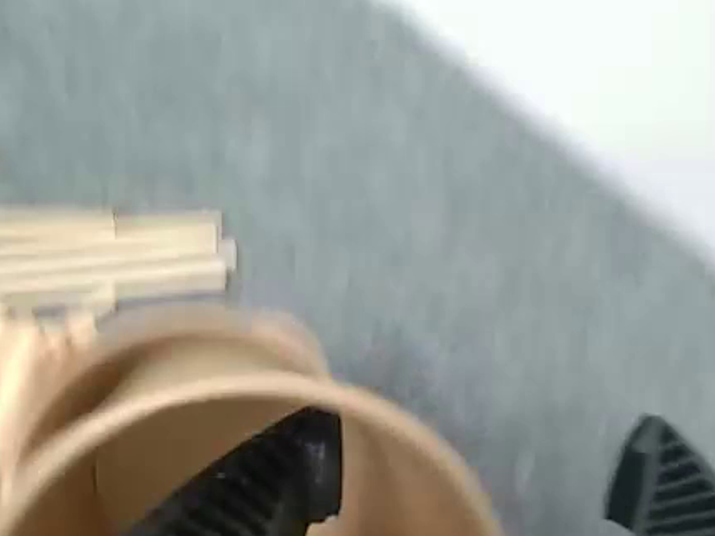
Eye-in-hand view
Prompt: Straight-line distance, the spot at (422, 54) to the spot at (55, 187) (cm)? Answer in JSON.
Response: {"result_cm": 23.8}

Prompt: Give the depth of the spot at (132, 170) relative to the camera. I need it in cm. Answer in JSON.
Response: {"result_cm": 38.8}

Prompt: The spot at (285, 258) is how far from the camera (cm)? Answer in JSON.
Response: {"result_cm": 39.8}

